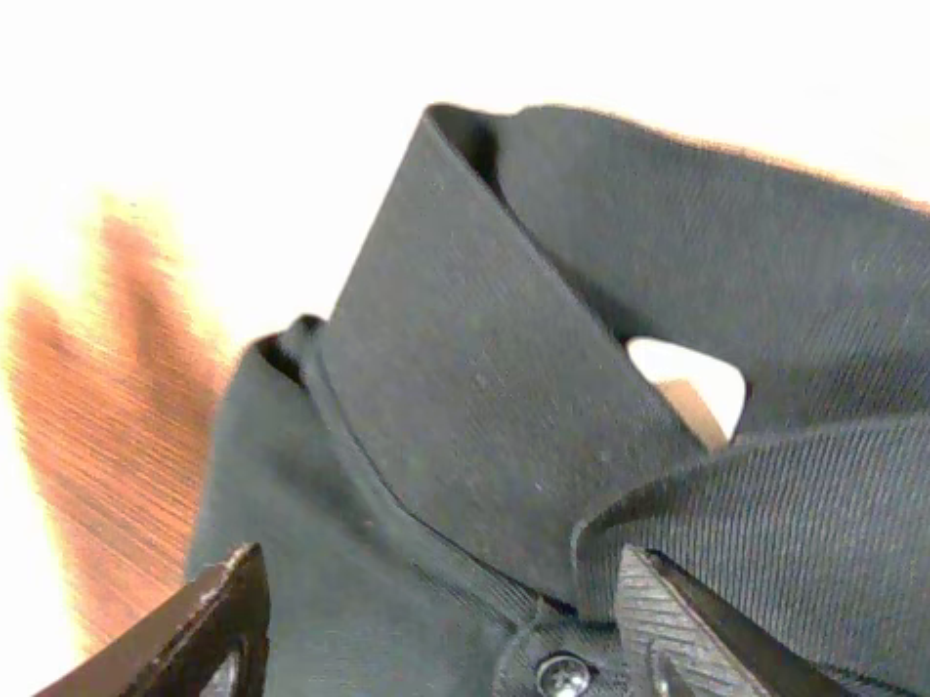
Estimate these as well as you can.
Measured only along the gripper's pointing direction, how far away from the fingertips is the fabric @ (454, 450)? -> 5.1 cm or so.
